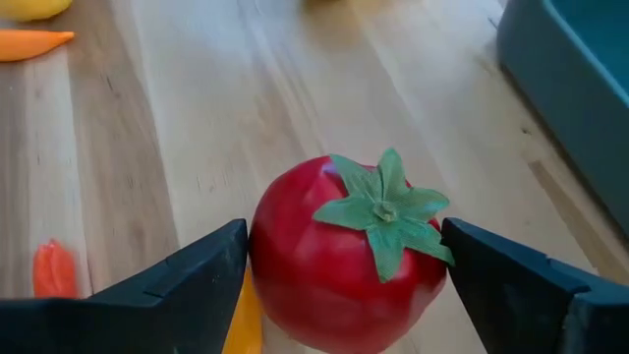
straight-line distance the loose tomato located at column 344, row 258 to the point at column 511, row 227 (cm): 10.8
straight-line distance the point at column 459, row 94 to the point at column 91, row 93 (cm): 21.3
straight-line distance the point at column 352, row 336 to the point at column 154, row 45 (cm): 20.0
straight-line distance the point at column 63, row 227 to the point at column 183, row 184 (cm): 6.2
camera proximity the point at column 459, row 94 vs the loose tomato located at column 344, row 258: loose tomato located at column 344, row 258
